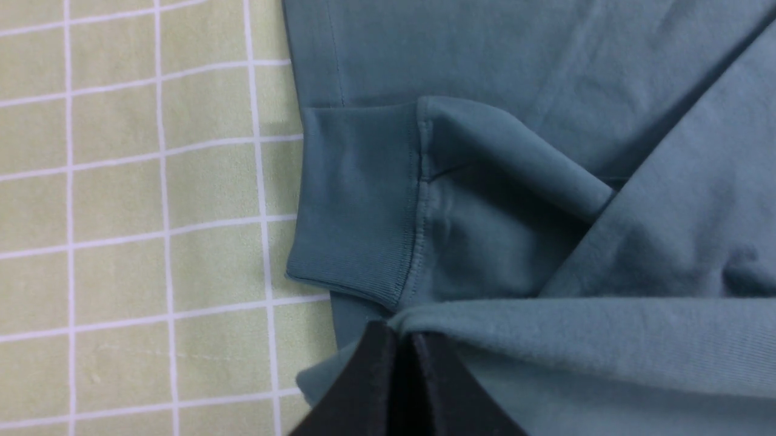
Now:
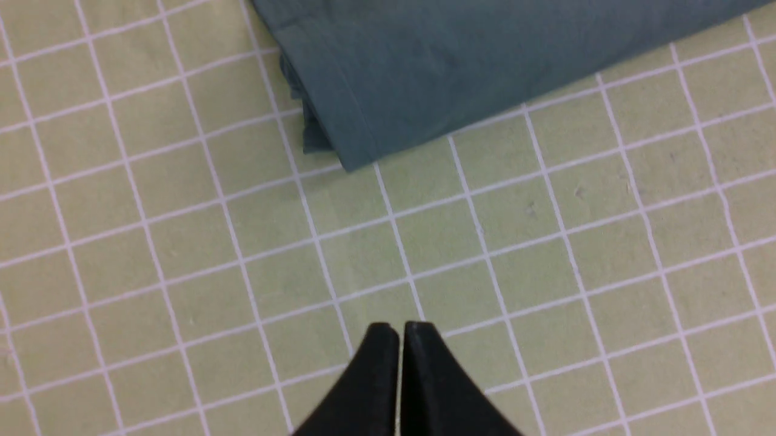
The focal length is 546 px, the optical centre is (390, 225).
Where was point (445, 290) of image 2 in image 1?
out of view
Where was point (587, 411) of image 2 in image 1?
out of view
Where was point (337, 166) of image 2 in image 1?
[324, 298]
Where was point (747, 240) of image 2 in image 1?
out of view
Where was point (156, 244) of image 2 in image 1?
[77, 358]
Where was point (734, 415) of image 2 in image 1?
out of view
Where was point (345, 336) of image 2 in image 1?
out of view
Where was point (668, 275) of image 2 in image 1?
out of view
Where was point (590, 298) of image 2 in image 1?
out of view
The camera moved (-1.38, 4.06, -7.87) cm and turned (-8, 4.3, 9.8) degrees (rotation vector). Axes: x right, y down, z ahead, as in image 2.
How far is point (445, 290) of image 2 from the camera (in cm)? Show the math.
Same point in image 1: out of view, so can't triangulate
Depth ≈ 32.6 cm
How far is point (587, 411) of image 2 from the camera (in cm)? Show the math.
Same point in image 1: out of view, so can't triangulate
Depth ≈ 32.2 cm
